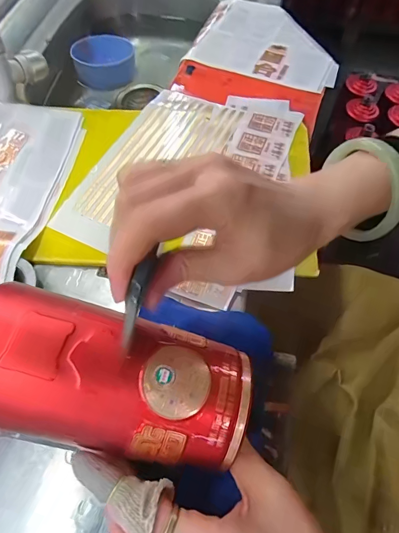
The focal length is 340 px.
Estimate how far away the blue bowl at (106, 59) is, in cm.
61.4
